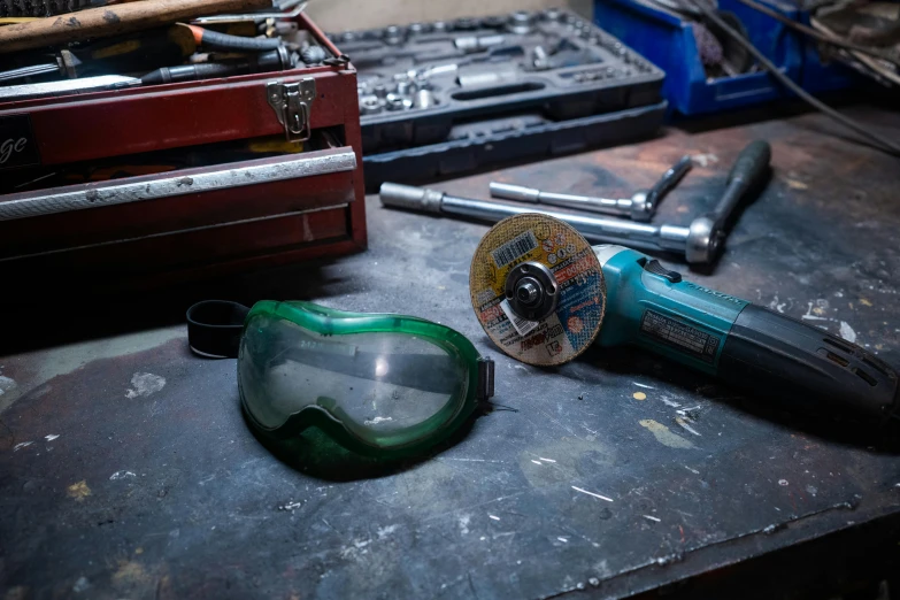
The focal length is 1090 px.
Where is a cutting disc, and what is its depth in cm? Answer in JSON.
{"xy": [567, 287], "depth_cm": 78.3}
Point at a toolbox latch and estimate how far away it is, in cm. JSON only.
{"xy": [293, 106], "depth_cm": 85.3}
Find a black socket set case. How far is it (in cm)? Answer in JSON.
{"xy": [495, 92], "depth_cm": 111.6}
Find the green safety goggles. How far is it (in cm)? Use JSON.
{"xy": [346, 374], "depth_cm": 74.2}
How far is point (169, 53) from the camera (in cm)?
87.0
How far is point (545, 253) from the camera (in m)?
0.781
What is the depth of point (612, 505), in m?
0.710
